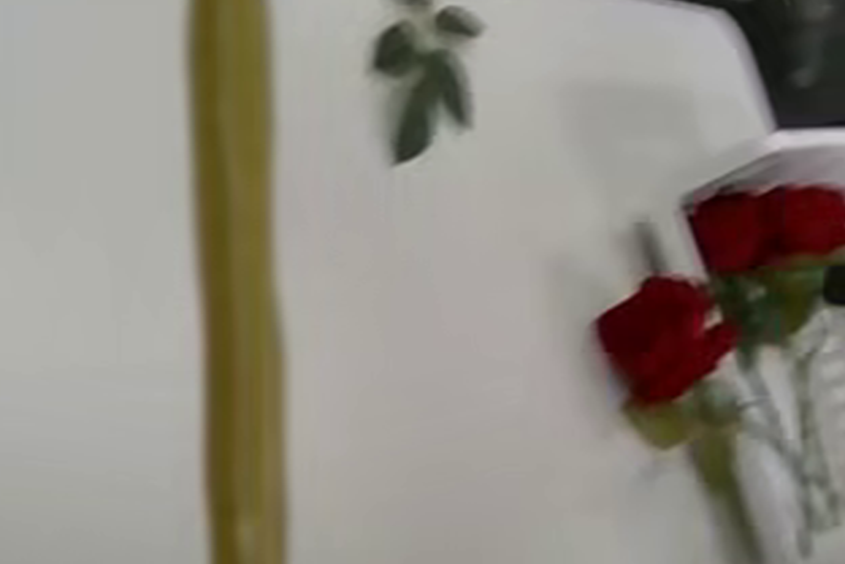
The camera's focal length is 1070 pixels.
- Could a parallel gripper set to 0.1 m close around the red rose at <667, 337>?
= yes
- Tell me the distance from the camera to the red rose at <667, 337>. (Unit: m) Just the number.
= 0.730
